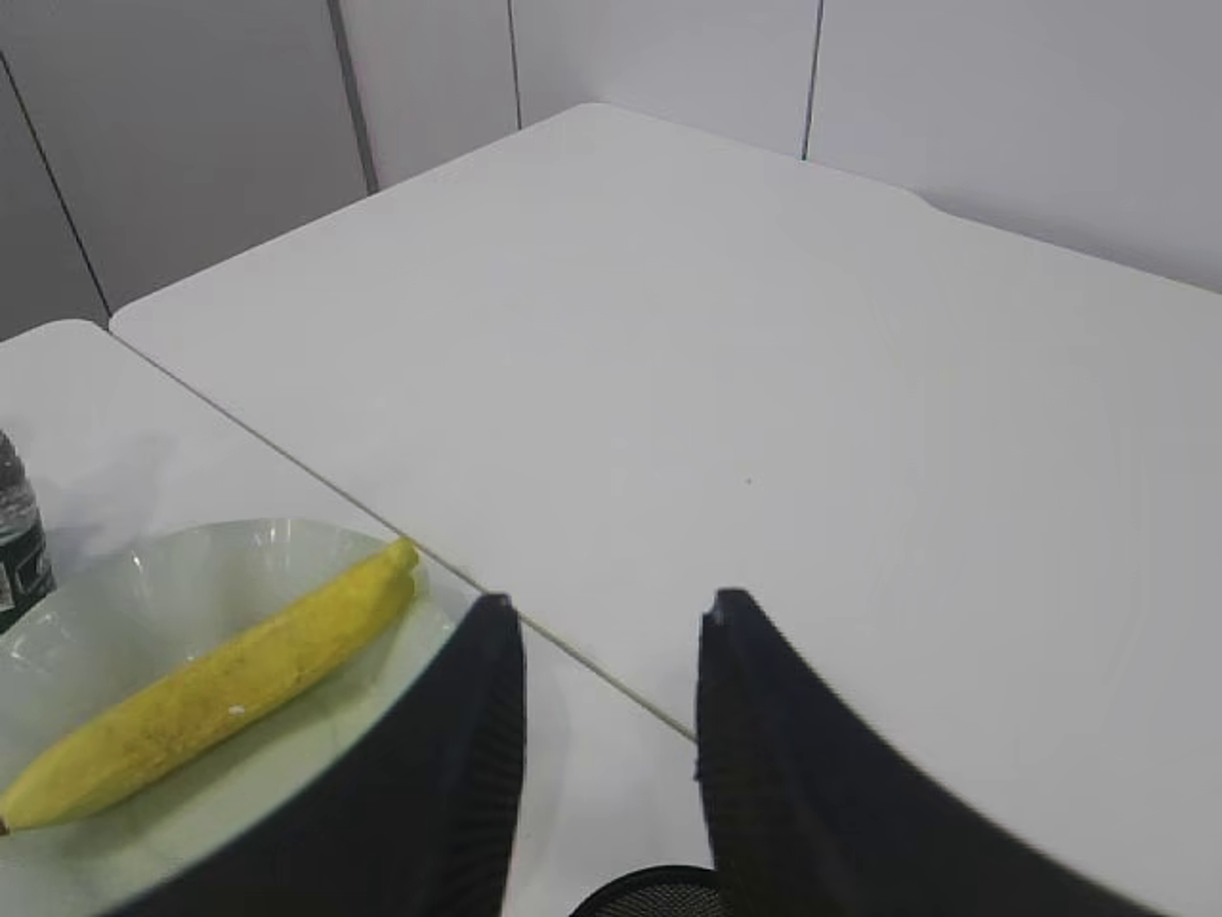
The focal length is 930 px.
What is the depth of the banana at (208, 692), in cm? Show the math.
Actual size ≈ 3.6 cm
Endpoints: (191, 664), (232, 733)
Apparent size = √((232 − 191)² + (733 − 664)²) = 80 px
Depth = focal length × actual size ÷ apparent size = 930 × 3.6 ÷ 80 = 41.9 cm
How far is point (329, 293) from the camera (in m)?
0.778
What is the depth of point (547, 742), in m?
0.442
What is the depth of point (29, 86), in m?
1.204
